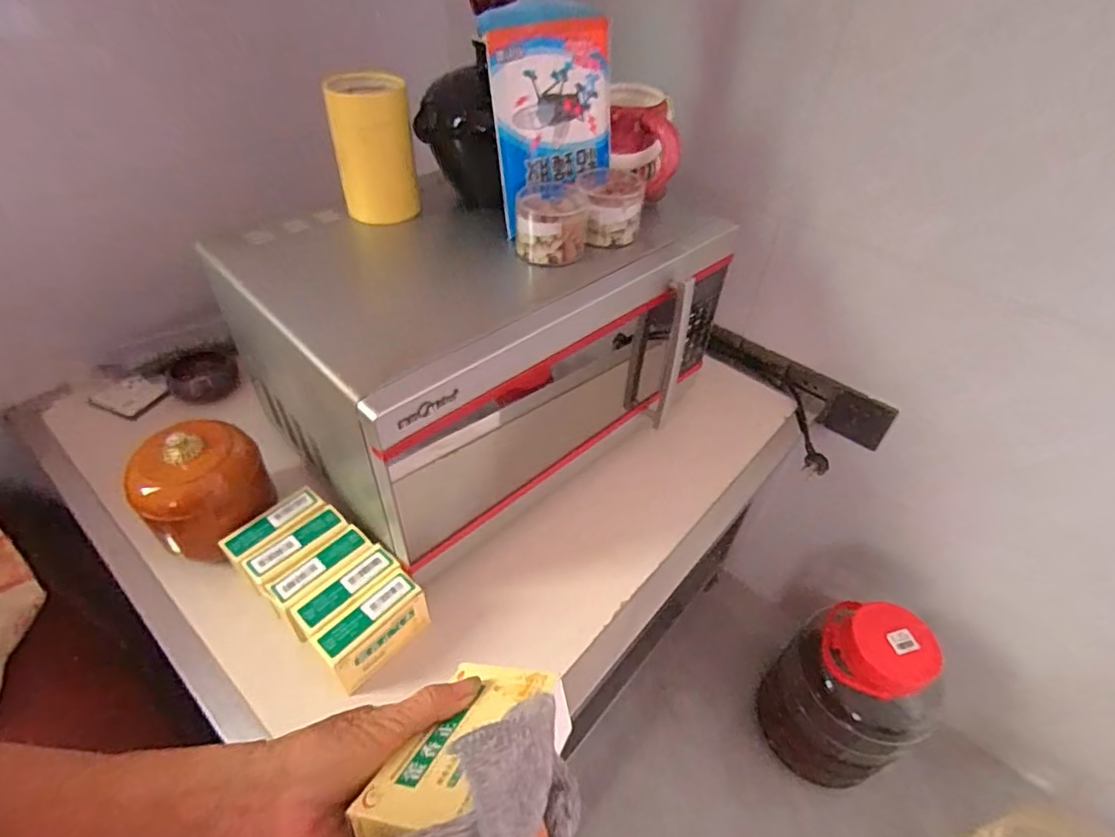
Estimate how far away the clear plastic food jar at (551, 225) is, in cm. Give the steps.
Opposite edges: (551, 184), (551, 266)
Real size ≈ 9.0 cm
Size in pixels = 266 − 184 = 82 px
Focal length ≈ 590 px
Depth = focal length × real size ÷ size in pixels = 590 × 9.0 ÷ 82 = 64.8 cm
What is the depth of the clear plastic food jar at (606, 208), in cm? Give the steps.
Opposite edges: (610, 168), (610, 248)
Real size ≈ 9.0 cm
Size in pixels = 248 − 168 = 80 px
Depth = focal length × real size ÷ size in pixels = 590 × 9.0 ÷ 80 = 66.4 cm
